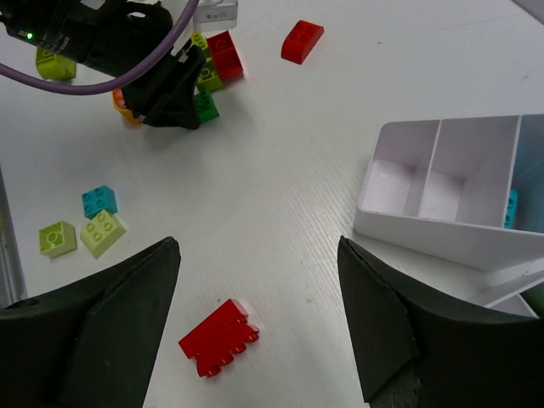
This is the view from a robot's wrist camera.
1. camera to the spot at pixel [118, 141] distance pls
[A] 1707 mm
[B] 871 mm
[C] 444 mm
[C]
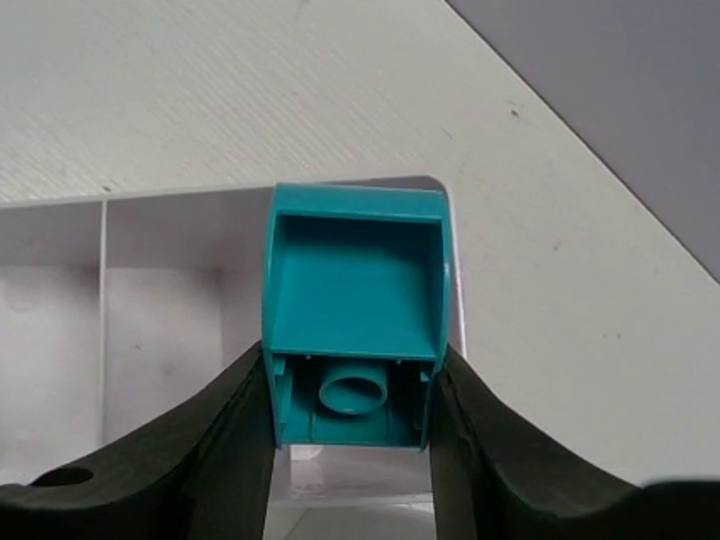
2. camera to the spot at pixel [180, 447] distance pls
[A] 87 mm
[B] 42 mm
[A]
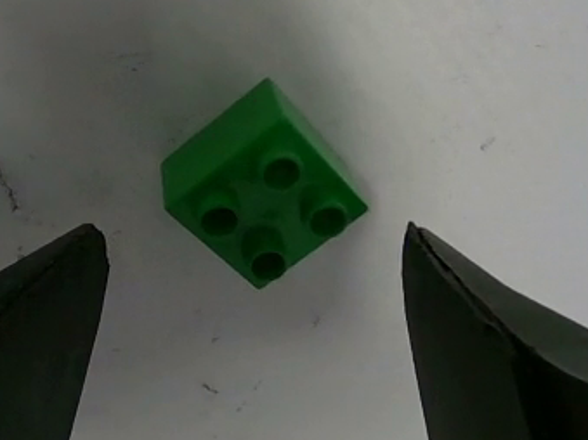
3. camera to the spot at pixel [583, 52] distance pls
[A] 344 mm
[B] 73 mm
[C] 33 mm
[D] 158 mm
[D]
